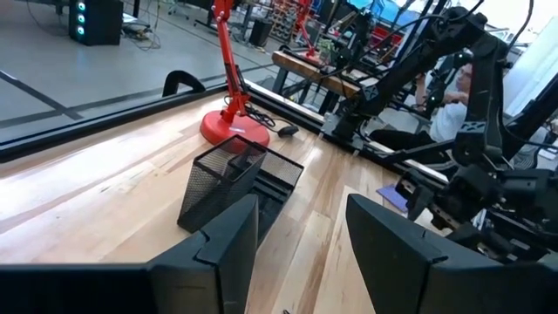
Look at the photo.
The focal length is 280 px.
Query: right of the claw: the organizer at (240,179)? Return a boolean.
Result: false
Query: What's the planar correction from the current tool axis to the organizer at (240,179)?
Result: 5.8 cm to the left and 7.8 cm down.
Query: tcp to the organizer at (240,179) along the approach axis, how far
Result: Approx. 20.3 cm.
